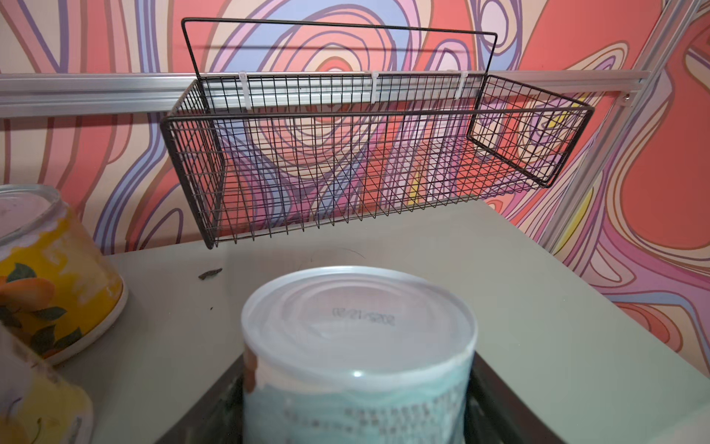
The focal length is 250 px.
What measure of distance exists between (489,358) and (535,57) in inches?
19.16

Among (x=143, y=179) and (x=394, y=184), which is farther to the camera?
(x=394, y=184)

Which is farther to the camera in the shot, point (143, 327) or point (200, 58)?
point (200, 58)

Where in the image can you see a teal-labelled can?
[357, 346]

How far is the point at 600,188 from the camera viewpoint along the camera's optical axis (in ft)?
1.962

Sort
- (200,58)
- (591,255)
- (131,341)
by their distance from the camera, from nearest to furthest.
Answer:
(131,341) → (200,58) → (591,255)

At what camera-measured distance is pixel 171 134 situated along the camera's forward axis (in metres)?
0.136

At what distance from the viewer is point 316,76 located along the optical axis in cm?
28.1

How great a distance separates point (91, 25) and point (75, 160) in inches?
5.34

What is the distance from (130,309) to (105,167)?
0.738 feet

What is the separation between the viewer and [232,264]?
0.198 metres

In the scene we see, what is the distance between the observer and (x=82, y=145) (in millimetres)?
276

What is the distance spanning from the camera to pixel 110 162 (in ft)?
0.961

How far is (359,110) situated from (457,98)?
140 millimetres

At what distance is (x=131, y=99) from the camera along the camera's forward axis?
0.799 ft

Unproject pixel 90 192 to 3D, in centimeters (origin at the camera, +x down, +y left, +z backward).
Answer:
(-2.7, 32.4, -30.0)

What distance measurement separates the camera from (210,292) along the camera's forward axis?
0.582ft

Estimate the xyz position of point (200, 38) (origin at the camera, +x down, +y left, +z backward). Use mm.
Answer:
(-181, 171, -269)
